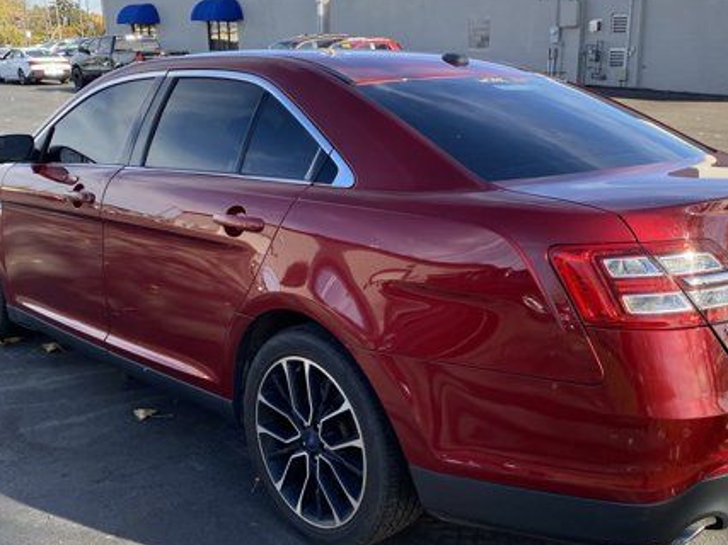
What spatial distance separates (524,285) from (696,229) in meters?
0.49

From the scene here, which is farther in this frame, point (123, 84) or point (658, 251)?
point (123, 84)

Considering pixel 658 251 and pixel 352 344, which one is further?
pixel 352 344

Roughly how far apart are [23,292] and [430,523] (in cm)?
268

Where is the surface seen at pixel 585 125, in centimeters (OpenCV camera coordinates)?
(86, -57, 348)

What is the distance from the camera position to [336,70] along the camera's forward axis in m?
3.43

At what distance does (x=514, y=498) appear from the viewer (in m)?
2.54

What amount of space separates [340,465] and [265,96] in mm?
1437

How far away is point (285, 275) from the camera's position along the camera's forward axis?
3074 mm

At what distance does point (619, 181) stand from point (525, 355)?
2.42 feet

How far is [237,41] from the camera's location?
1907 inches

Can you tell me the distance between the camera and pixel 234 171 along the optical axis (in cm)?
352

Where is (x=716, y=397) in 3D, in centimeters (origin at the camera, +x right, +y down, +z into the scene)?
(93, 33, 232)

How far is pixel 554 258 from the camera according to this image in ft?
7.73

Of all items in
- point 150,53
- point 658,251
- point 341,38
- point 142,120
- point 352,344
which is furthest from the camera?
point 150,53

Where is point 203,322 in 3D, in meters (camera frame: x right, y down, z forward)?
(-0.62, 0.20, 3.54)

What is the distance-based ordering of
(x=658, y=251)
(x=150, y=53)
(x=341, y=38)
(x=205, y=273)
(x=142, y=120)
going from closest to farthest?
(x=658, y=251) < (x=205, y=273) < (x=142, y=120) < (x=341, y=38) < (x=150, y=53)

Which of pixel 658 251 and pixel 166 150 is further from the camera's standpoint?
pixel 166 150

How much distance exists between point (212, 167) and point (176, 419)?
1380 millimetres

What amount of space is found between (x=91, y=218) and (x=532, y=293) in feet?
8.00

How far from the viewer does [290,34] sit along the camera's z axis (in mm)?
43902

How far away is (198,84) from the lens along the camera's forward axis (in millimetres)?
3864

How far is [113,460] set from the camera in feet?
12.9
